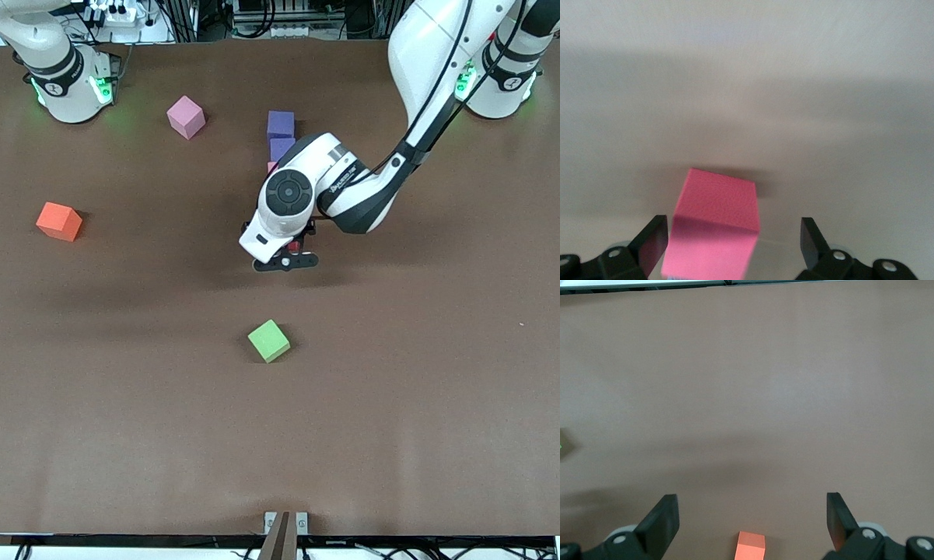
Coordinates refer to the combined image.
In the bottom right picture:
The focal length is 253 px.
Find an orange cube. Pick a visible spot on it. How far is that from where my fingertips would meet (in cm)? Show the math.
Where the fingertips would meet: at (753, 496), depth ≈ 16.4 cm
Orange cube: at (750, 546), depth ≈ 55.9 cm
Ahead = object depth - fingertip depth = 55.9 - 16.4 = 39.5 cm
Right of the fingertips ≈ -3.3 cm
Down from the fingertips ≈ 25.8 cm
Straight-line distance = sqrt(ahead^2 + right^2 + down^2) = sqrt(39.5^2 + (-3.3)^2 + 25.8^2) = 47.3 cm
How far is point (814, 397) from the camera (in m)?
0.618
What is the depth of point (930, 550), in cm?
9.2
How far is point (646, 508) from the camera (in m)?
0.607
